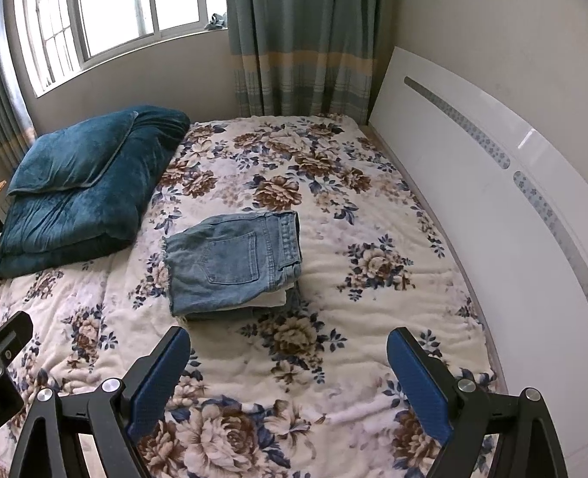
is the spot at column 394, row 76 closer than 23 in to the camera
(yes/no)
Answer: no
What distance separates the spot at column 335, row 431 from the camera?
Answer: approximately 17.2 in
Is the spot at column 209, row 54 in excess of 90 in from the lens? (yes/no)
Answer: no
What's the length of the vector from the spot at column 335, row 431 to the spot at column 209, row 54?
Answer: approximately 67.4 in
How much farther off is the spot at column 194, row 40 than the spot at column 491, row 169?
Answer: approximately 18.4 in
